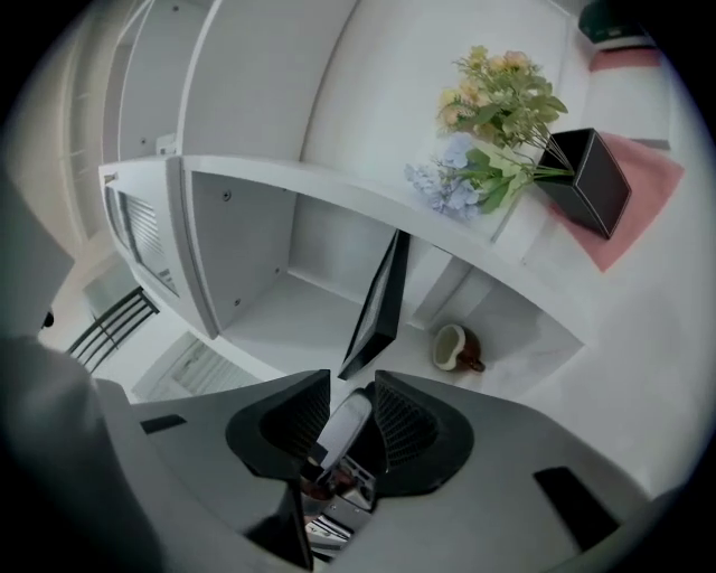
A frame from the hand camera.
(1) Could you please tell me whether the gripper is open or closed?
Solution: Open, at least partly
(2) Range to point [294, 321]?
Solution: 32.8 cm.
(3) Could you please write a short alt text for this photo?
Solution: Gripper facing white shelves with decorations
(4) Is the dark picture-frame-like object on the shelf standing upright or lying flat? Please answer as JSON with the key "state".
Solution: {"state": "upright"}
(5) Tell me by how much point [445, 318] is farther from the camera than point [317, 363].
Solution: 12.1 cm.
(6) Need depth of the mug at [457, 347] from the camera.
Solution: 27.8 cm.
(7) Tell me the distance from the camera to point [395, 322].
Solution: 11.2 cm.
